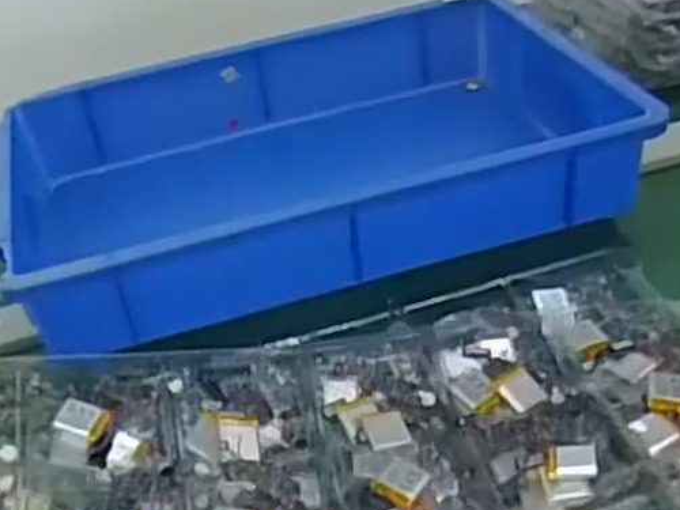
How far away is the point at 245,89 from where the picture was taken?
0.804m

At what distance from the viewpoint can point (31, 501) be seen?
40.9cm

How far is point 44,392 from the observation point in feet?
1.483

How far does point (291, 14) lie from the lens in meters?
1.862

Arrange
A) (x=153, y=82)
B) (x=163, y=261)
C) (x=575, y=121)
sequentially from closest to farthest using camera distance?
(x=163, y=261), (x=575, y=121), (x=153, y=82)

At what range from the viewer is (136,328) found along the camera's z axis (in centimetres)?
58.1

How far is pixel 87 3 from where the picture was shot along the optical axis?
1669 millimetres

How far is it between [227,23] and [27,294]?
53.67 inches

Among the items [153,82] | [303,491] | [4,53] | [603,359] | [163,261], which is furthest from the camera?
[4,53]

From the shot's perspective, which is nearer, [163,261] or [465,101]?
[163,261]

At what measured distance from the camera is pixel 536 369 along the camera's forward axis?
501 mm

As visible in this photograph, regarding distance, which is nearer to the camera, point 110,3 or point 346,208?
point 346,208

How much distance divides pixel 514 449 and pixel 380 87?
45.3 cm

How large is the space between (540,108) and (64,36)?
1.145m

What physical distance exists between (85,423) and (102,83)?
1.334ft

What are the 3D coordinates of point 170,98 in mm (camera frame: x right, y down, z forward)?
(-142, -131, 793)

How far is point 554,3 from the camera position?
897mm

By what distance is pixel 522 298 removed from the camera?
59.4 centimetres

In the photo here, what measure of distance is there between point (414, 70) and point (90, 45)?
1018 millimetres

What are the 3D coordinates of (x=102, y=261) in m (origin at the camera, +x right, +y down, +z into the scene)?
(-0.139, 0.004, 0.550)

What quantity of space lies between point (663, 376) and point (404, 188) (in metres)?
0.193

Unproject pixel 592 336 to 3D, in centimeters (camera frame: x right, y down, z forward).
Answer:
(13.5, 4.4, 51.0)

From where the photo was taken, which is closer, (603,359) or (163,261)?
(603,359)
